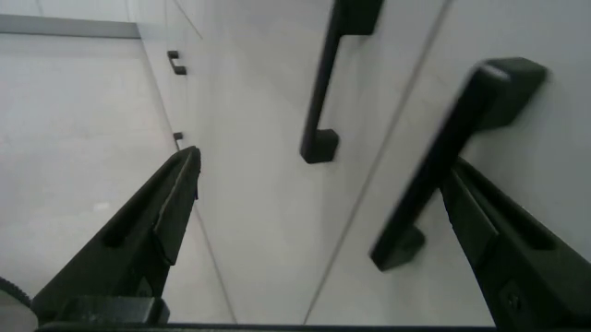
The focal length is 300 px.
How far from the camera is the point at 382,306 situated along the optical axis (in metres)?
0.183

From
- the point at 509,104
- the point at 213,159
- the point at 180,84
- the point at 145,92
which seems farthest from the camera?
the point at 145,92

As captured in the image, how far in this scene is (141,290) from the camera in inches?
3.02

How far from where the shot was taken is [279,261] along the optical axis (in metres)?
0.316

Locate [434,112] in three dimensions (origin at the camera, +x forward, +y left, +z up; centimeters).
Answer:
(13.6, -6.3, 2.3)

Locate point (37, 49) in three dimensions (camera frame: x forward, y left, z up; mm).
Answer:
(1520, 1285, 575)

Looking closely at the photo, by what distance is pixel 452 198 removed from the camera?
0.344 feet

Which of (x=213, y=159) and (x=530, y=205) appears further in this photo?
(x=213, y=159)

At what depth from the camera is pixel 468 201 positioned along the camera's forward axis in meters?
0.093

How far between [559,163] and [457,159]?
0.029m

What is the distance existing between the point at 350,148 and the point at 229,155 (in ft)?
0.871

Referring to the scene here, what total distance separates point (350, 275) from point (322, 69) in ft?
0.453

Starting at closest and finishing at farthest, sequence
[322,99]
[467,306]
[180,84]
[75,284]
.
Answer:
[75,284] < [467,306] < [322,99] < [180,84]

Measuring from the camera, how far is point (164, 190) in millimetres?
96

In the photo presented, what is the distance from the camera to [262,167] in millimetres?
322

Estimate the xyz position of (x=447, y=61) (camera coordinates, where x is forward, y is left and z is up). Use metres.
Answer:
(0.127, -0.065, 0.043)

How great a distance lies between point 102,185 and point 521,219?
41.41 inches

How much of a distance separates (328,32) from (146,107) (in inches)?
50.75

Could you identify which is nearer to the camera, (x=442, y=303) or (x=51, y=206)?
(x=442, y=303)

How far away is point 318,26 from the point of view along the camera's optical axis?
20.4 centimetres

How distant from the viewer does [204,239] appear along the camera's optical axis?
32.75 inches
